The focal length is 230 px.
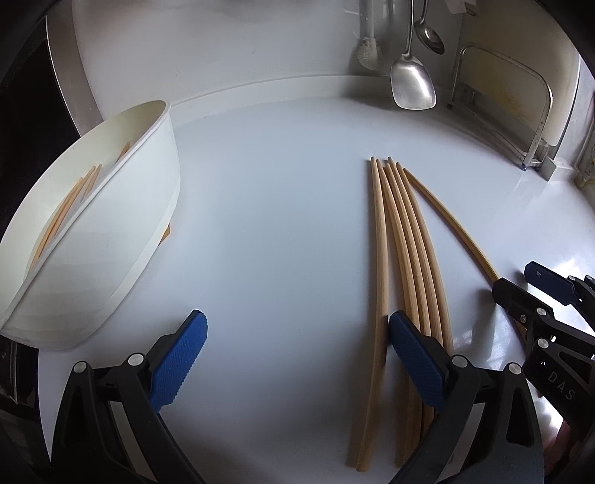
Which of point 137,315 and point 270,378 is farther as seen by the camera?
point 137,315

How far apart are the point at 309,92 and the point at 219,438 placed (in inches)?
16.86

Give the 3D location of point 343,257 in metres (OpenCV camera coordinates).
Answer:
(0.029, 0.005, 0.141)

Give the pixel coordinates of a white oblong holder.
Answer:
(93, 223)

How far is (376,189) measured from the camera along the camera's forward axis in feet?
0.560

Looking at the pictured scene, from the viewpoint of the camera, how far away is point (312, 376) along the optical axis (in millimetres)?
101

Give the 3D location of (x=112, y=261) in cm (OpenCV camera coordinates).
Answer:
(-10.6, 0.7, 9.9)

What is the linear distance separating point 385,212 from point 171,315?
16.4 centimetres

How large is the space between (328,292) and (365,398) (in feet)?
0.206

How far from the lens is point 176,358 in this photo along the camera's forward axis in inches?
2.99

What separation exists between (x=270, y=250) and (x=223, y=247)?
0.110ft

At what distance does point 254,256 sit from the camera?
0.477ft

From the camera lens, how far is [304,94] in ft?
1.031

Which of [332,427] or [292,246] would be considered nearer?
[332,427]

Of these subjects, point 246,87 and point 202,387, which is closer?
point 202,387

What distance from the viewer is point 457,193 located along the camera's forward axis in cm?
17.4

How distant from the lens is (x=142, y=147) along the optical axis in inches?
3.92

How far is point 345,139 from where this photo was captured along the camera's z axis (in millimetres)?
228
